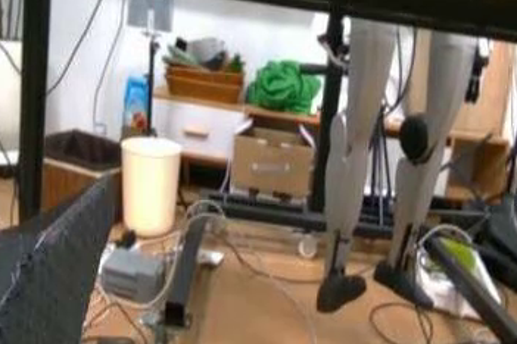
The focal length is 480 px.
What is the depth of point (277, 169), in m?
2.25
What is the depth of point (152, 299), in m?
1.56
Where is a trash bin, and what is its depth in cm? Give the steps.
Pixel: (149, 159)
Opposite edges: (124, 186), (177, 186)
Apparent size = 177 - 124 = 53 px
Actual size ≈ 21.5 cm
Distance = focal length · actual size / apparent size = 480 · 21.5 / 53 = 194.7 cm
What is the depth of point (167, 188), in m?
1.98
